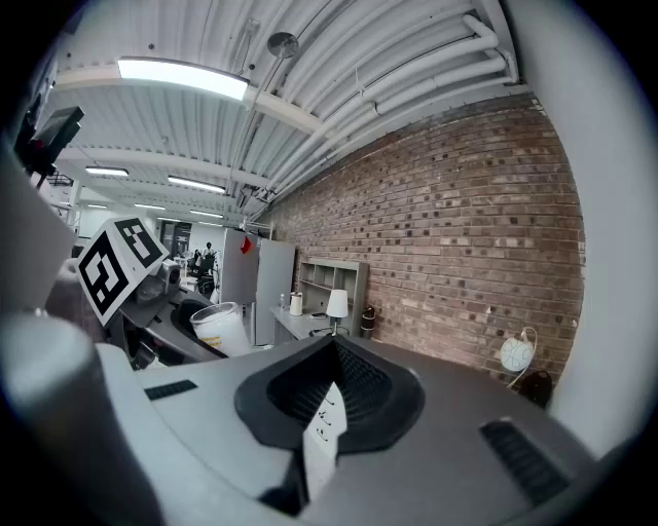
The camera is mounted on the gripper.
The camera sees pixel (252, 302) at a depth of 1.76 metres.
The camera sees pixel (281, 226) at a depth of 2.82 metres.
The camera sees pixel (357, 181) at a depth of 1.41 metres.
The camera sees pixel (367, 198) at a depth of 1.29 metres.
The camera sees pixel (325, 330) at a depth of 1.21 metres.
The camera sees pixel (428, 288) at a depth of 0.87 metres.
